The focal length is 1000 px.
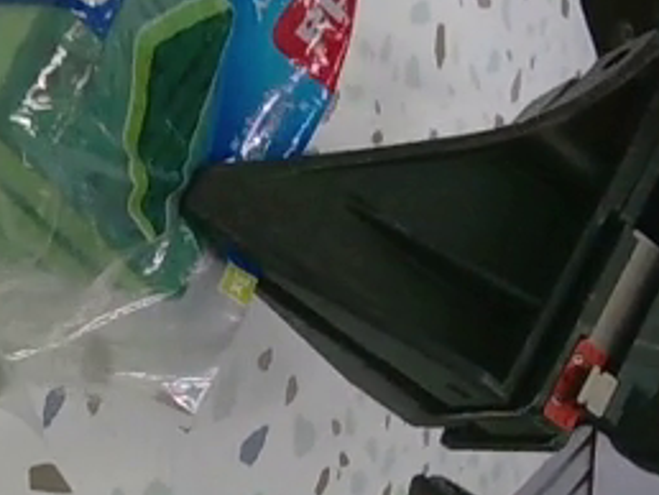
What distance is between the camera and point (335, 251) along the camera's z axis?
21.7cm

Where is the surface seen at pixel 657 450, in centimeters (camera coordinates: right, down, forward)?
(7.9, 5.0, 25.2)

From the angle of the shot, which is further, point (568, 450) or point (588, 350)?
point (568, 450)

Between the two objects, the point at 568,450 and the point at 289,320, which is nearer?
the point at 289,320

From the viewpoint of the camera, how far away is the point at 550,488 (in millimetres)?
710

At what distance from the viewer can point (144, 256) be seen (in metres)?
0.207

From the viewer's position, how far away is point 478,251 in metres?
0.225

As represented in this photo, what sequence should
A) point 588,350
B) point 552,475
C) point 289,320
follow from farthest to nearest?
point 552,475
point 289,320
point 588,350

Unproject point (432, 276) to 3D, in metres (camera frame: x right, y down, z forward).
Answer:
(0.022, 0.007, 0.223)

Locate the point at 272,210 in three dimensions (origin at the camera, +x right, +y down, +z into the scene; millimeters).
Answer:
(-13, -8, 214)

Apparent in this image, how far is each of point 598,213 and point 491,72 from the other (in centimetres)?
33.2

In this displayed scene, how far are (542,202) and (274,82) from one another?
0.215ft

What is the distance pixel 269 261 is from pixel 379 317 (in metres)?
0.026

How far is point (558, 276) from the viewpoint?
0.725 feet

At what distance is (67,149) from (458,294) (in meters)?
0.092

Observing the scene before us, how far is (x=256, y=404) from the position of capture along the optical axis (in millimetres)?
346

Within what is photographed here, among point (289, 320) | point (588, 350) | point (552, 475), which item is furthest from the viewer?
point (552, 475)

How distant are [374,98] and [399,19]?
0.133 ft

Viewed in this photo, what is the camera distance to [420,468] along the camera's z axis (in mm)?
491

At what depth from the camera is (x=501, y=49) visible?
55.2 centimetres

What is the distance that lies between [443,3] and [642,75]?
25.1cm

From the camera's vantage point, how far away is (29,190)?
0.589 feet
